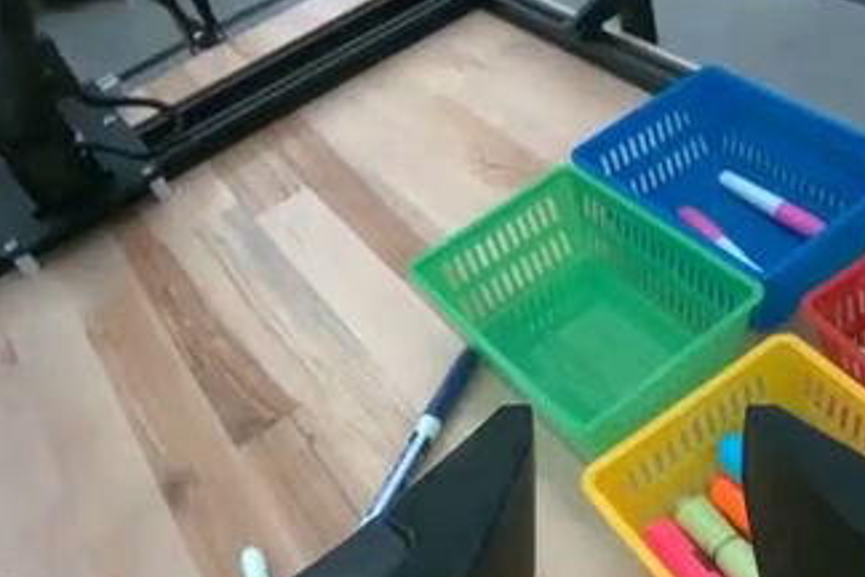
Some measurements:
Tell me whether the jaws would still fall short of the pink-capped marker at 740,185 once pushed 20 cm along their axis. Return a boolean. true
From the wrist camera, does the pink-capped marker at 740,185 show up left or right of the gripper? right
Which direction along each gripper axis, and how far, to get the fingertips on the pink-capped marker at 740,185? 9.8 cm to the right, then 7.0 cm down, then 40.6 cm forward
